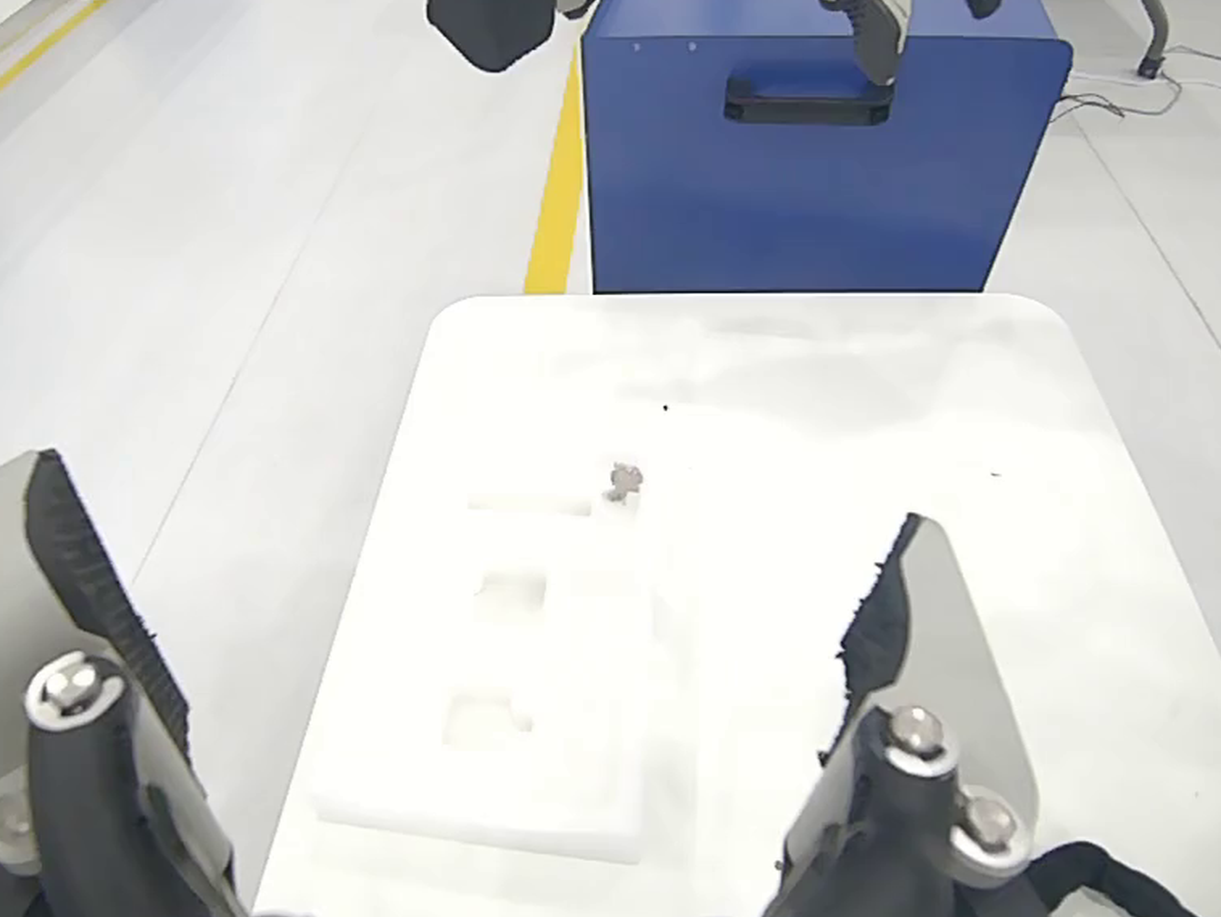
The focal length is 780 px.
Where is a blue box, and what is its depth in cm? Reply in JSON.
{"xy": [698, 199], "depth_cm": 77.4}
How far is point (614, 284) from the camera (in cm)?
88.5
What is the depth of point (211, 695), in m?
1.224
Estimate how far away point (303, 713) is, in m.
1.188
